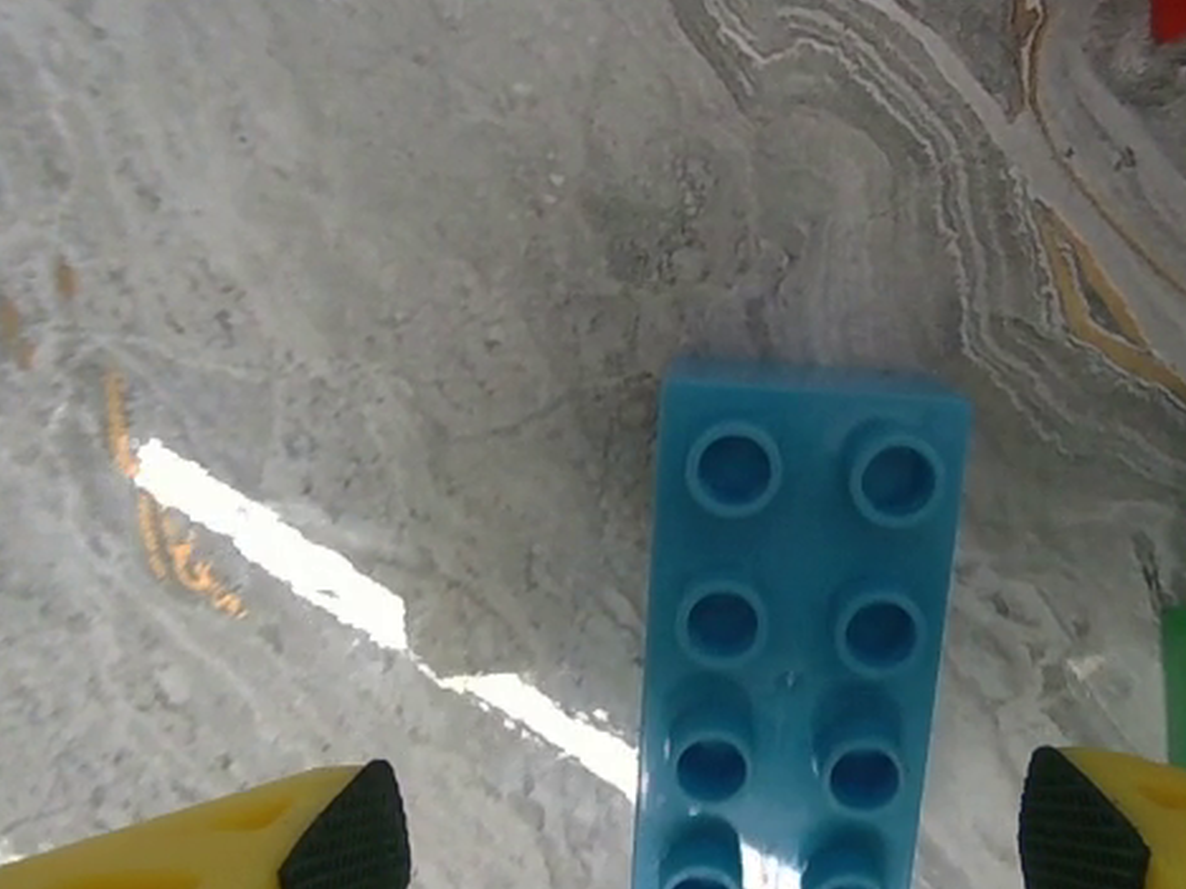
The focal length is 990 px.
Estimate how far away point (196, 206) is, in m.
0.115
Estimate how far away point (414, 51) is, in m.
0.111
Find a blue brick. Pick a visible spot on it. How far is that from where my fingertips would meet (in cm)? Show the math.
Where the fingertips would meet: at (711, 803), depth ~ 9.3 cm
Blue brick: at (807, 479), depth ~ 10.1 cm
Ahead = object depth - fingertip depth = 10.1 - 9.3 = 0.8 cm
Right of the fingertips ~ 1.0 cm
Down from the fingertips ~ -3.0 cm
Total distance = sqrt(ahead**2 + right**2 + down**2) = sqrt(0.8**2 + 1.0**2 + (-3.0)**2) = 3.3 cm
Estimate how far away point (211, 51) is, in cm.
11.2
